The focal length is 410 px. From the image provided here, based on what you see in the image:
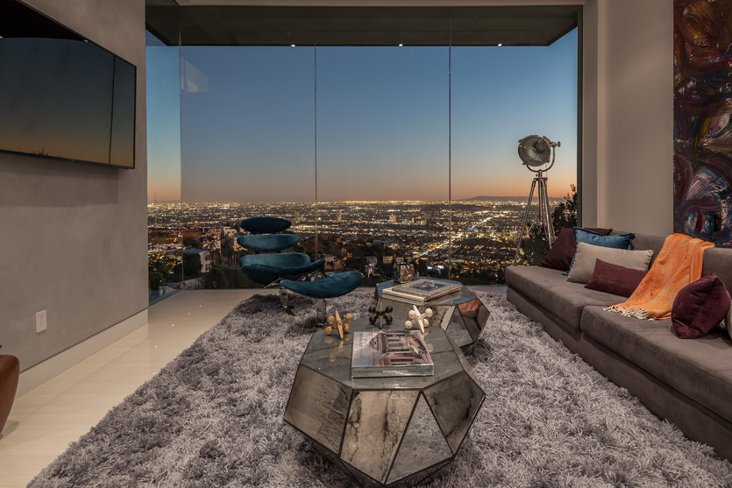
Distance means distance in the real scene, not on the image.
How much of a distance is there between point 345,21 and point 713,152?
150 inches

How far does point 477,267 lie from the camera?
5.04 metres

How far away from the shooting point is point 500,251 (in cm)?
502

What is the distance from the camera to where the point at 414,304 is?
8.71ft

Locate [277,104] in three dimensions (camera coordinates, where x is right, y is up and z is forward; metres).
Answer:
(-1.05, 1.66, 4.89)

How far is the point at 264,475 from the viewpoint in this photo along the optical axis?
1.49 metres

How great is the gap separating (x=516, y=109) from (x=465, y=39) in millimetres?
1013

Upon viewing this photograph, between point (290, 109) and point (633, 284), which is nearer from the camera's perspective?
point (633, 284)

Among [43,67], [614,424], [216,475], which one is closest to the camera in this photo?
[216,475]

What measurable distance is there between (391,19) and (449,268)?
3.00m

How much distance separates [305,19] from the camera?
15.5ft

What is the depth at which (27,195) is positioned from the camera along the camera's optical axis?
7.56 feet

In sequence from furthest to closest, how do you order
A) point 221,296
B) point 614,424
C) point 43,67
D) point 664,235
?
1. point 221,296
2. point 664,235
3. point 43,67
4. point 614,424

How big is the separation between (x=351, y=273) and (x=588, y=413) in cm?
220

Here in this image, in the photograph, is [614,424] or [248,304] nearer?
[614,424]

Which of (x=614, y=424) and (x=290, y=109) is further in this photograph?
(x=290, y=109)

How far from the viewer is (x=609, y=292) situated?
2.91 metres

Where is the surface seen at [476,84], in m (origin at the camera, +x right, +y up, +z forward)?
(1.31, 1.89, 4.84)

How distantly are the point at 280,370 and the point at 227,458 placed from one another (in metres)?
0.87

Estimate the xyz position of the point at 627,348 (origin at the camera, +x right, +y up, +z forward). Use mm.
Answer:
(1312, -521, 2066)

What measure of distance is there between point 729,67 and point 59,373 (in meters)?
4.91

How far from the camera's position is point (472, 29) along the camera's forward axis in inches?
188

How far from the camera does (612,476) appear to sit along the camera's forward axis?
1.44m
